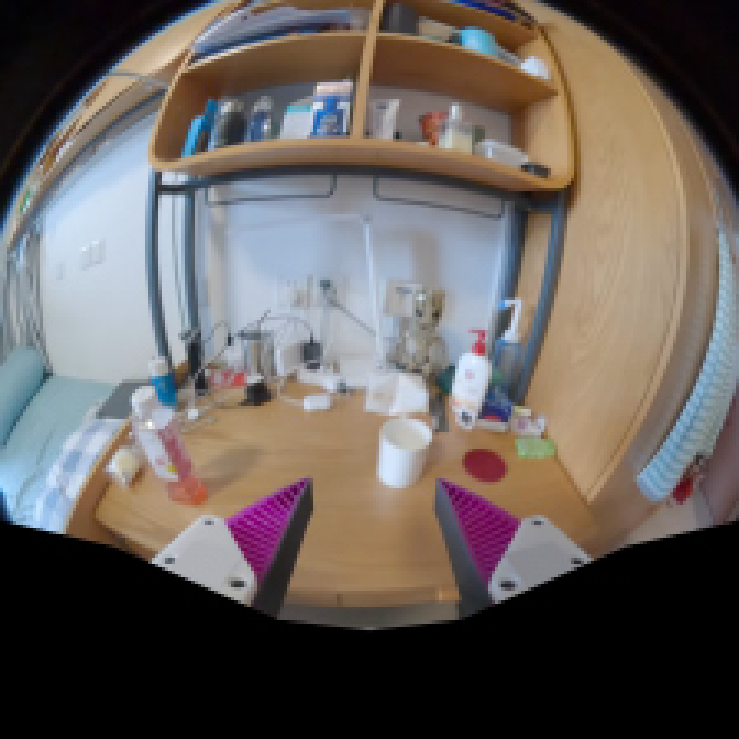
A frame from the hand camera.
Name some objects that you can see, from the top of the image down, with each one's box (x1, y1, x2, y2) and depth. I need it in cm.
- blue bottle: [492, 300, 521, 399], 60.8 cm
- white pump bottle: [449, 330, 492, 429], 57.1 cm
- blue bottle: [148, 356, 178, 409], 48.2 cm
- clear plastic bottle: [132, 386, 208, 505], 27.5 cm
- white power adapter: [304, 393, 333, 412], 59.5 cm
- white cup: [376, 419, 432, 488], 45.8 cm
- green sticky note: [515, 439, 554, 459], 50.3 cm
- red round coaster: [462, 449, 508, 482], 47.0 cm
- desk lamp: [152, 478, 313, 617], 7.6 cm
- desk lamp: [435, 478, 591, 617], 7.6 cm

